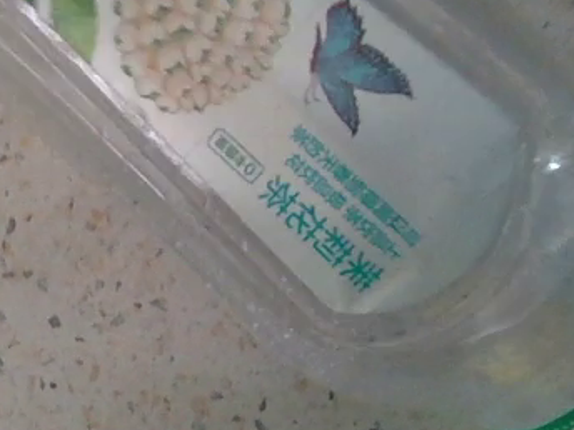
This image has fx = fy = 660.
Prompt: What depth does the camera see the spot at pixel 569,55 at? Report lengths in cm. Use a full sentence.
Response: The distance from the camera to the spot at pixel 569,55 is 14.5 centimeters.

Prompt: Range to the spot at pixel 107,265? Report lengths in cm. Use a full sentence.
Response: The distance from the camera to the spot at pixel 107,265 is 14.6 centimeters.

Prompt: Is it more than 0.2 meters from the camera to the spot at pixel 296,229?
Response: no

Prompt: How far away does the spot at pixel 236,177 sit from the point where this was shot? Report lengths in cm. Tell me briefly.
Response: The spot at pixel 236,177 sits 8.8 centimeters from the camera.

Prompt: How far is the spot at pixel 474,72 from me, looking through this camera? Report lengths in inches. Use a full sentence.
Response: The distance from the camera to the spot at pixel 474,72 is 3.5 inches.

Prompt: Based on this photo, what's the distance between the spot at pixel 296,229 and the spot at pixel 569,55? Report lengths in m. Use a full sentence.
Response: The 3D distance between the spot at pixel 296,229 and the spot at pixel 569,55 comes to 0.091 meters.

